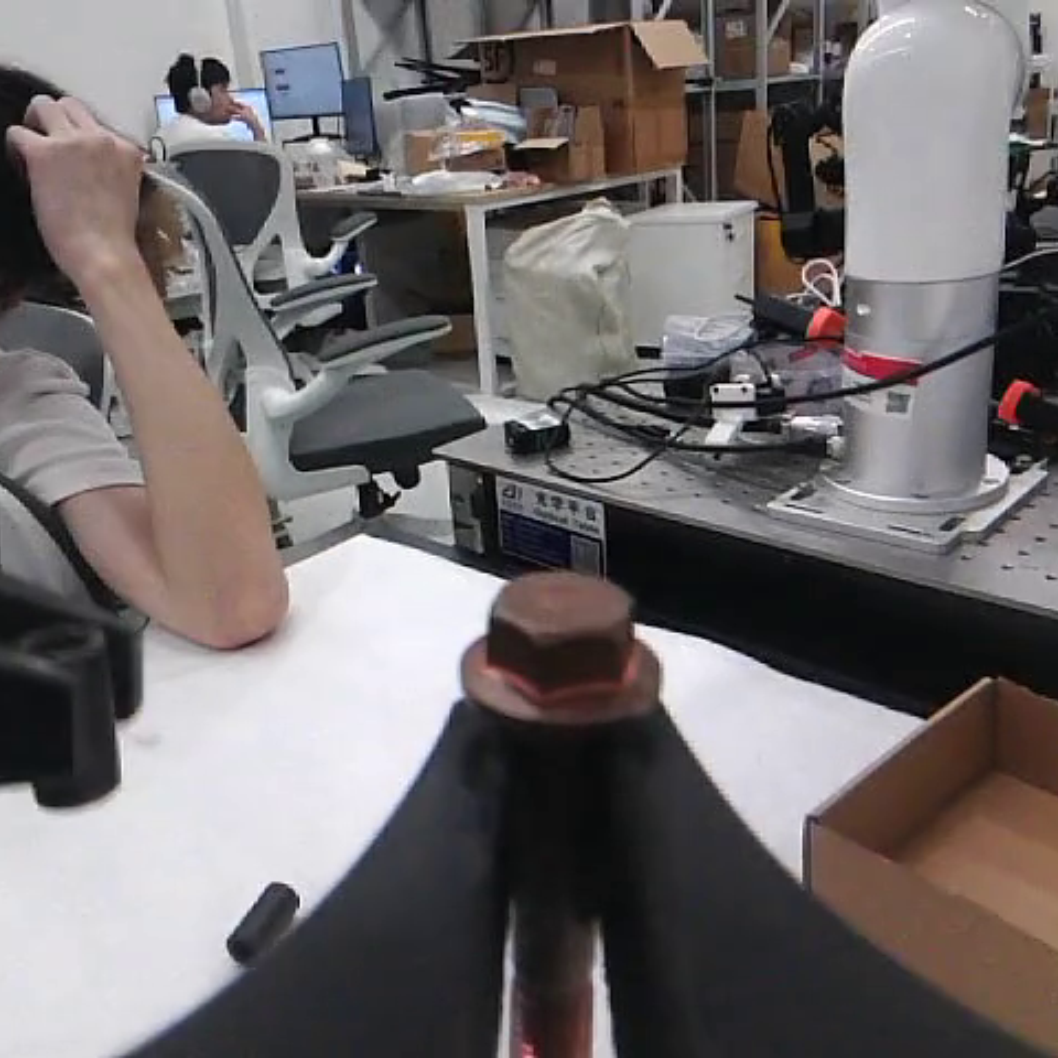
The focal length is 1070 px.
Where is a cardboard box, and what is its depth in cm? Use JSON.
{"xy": [1032, 854], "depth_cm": 50.1}
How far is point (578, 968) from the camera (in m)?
0.108
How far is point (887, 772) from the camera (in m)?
0.489
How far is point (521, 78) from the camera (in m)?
3.856
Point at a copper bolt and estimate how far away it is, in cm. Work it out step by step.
Pixel: (563, 660)
Edge pixels: (560, 574), (560, 724)
Apparent span = 724 - 574 = 150 px
True span ≈ 1.3 cm
Depth = focal length * true span / apparent span = 1070 * 1.3 / 150 = 9.3 cm
